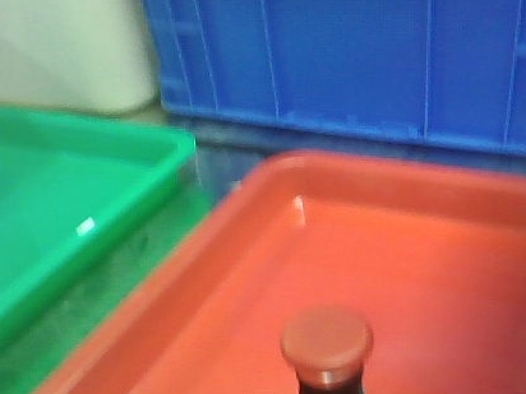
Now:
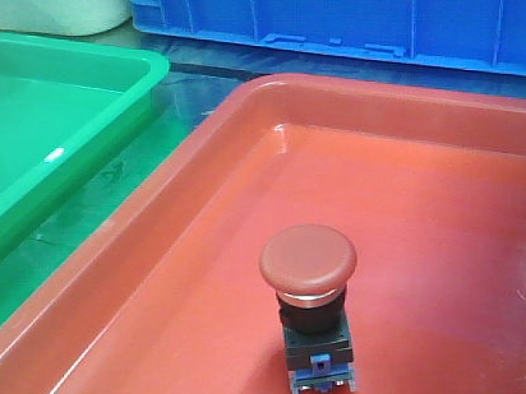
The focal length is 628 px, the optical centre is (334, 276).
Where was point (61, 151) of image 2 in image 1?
[92, 222]
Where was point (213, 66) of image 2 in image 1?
[236, 142]
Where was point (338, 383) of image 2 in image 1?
out of view
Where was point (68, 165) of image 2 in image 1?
[97, 237]
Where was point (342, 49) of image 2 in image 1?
[359, 127]
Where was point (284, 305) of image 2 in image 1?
[303, 385]
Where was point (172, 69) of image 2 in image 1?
[198, 144]
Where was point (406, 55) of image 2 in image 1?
[420, 134]
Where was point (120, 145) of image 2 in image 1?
[146, 218]
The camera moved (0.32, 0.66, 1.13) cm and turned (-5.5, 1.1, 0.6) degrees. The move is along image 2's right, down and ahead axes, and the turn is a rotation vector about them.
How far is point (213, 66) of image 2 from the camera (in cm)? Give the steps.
In image 1: (236, 142)
Lens distortion: small
Corrected for the turn = (236, 142) rotated by (5.5, -1.1, -0.6) degrees = (219, 78)
Shift in y = 78 - 66 = 12 px
Pixels from centre = 78 - 276 = -198 px
Depth = (focal length × move down - pixels from centre × move ahead) / shift = (628 × 0.66 - (-198) × 1.13) / 12 = (414.48 - (-223.74)) / 12 = 638.22 / 12 = 53.2 cm
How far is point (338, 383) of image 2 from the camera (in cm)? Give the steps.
In image 1: out of view, so can't triangulate
Estimated depth ≈ 28.3 cm
